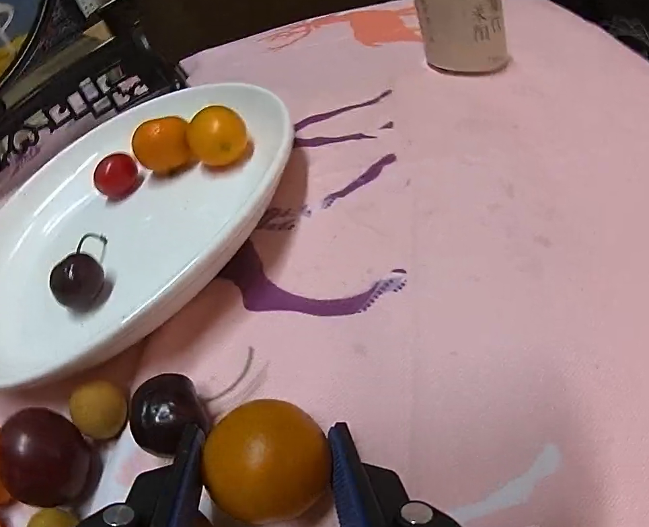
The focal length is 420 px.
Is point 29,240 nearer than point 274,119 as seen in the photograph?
No

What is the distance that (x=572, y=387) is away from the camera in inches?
4.36

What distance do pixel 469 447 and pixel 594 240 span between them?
10.1 cm

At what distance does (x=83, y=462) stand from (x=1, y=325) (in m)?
0.147

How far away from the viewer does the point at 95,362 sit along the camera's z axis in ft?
0.456

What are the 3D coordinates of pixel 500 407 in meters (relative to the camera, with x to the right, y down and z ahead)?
(0.056, 0.042, 0.114)

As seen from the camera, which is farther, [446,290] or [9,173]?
[9,173]

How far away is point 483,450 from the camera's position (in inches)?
4.21

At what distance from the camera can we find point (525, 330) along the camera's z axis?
129 millimetres

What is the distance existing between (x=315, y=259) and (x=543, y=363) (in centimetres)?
10.1

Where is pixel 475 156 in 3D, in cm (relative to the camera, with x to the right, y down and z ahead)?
(7.7, -5.6, 19.7)

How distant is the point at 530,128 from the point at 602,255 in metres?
0.097

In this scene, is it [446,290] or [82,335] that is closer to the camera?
[446,290]

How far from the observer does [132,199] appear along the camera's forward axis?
0.251 metres

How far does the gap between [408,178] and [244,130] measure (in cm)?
9.8

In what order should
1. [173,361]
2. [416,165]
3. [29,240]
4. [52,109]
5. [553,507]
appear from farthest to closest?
[52,109] → [29,240] → [416,165] → [173,361] → [553,507]

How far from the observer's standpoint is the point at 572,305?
129mm

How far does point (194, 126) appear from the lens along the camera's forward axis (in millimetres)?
227

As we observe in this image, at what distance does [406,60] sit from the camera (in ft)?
0.998

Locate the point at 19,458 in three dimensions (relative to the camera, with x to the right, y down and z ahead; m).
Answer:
(-0.109, 0.067, 0.106)

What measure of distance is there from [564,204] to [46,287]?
28.7 cm

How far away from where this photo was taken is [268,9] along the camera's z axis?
36.17 inches

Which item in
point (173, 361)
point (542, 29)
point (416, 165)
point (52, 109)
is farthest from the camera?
point (52, 109)
